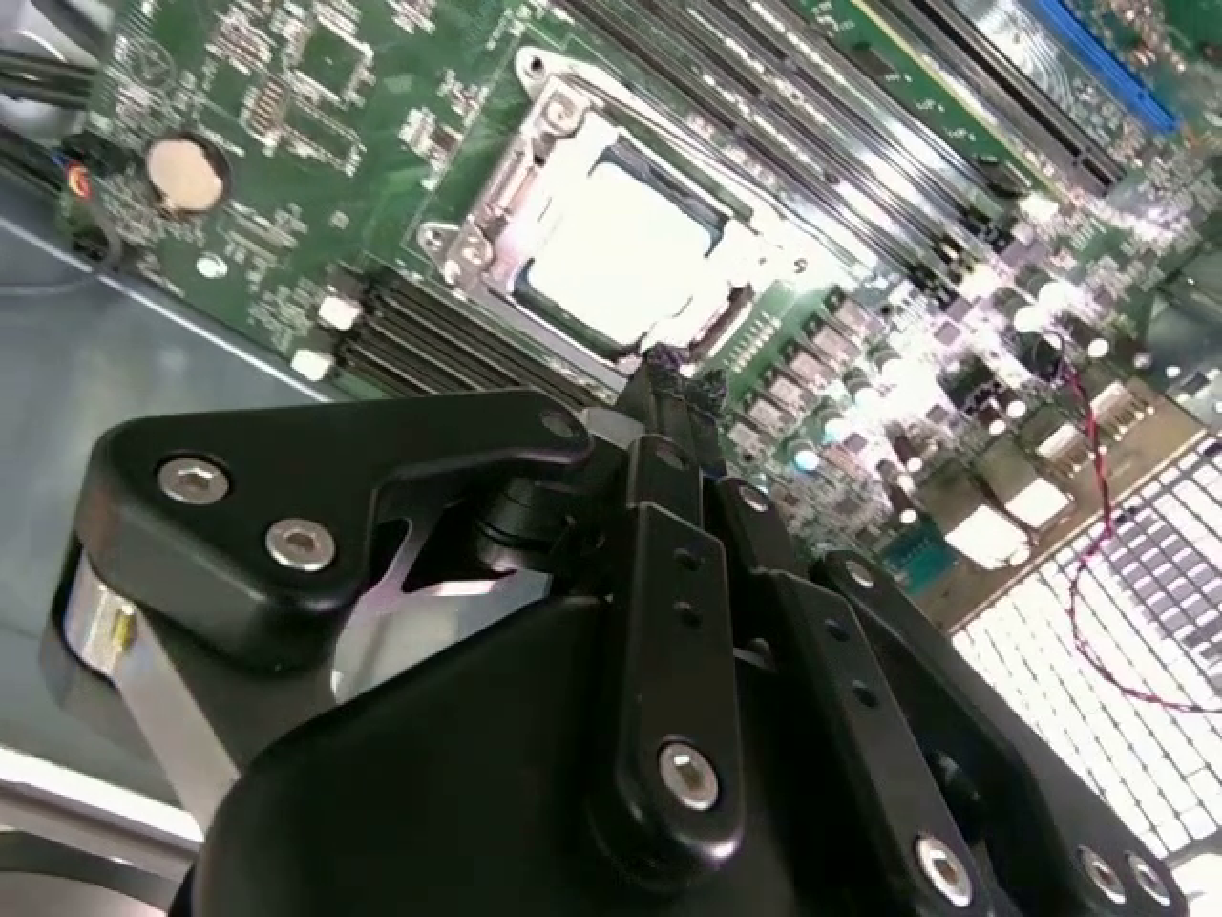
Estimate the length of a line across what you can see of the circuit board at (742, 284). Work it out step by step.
Real span ≈ 30.7 cm
Edges: (159, 284), (1159, 284)
Span in pixels = 1159 - 159 = 1000 px
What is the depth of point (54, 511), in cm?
16.3
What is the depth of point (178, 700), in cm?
6.7
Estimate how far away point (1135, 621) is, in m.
0.206
